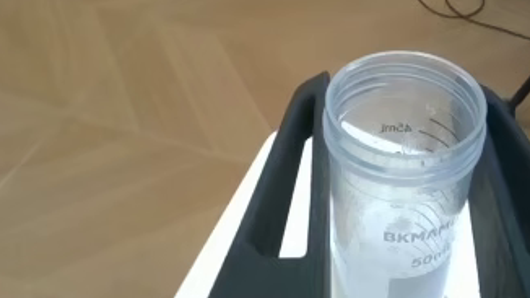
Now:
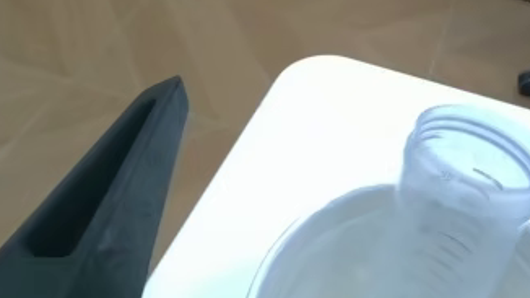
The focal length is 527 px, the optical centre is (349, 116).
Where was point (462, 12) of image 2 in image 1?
[442, 42]
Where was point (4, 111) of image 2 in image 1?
[2, 142]
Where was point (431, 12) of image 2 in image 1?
[412, 42]
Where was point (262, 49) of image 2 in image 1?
[251, 80]
